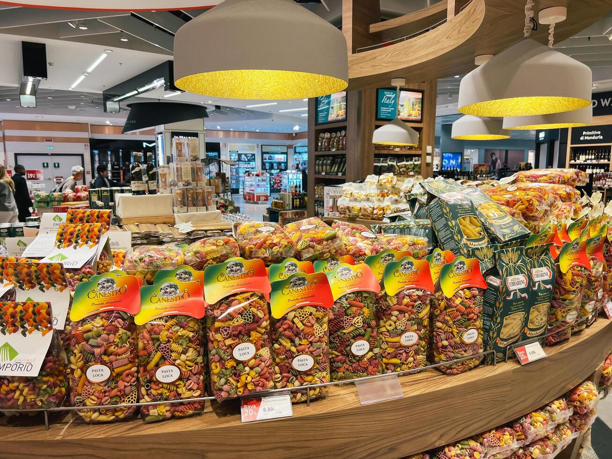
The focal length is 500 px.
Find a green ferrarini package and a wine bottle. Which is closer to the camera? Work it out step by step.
Green ferrarini package: pixel (505, 301), depth ≈ 114.0 cm
Wine bottle: pixel (137, 175), depth ≈ 327.3 cm
Depths: 114.0 < 327.3
Answer: green ferrarini package
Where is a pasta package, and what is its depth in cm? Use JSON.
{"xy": [104, 347], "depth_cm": 89.7}
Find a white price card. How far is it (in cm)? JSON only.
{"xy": [265, 407], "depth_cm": 94.5}
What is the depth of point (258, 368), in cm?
94.0
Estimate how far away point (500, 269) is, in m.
1.145
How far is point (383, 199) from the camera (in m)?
2.573
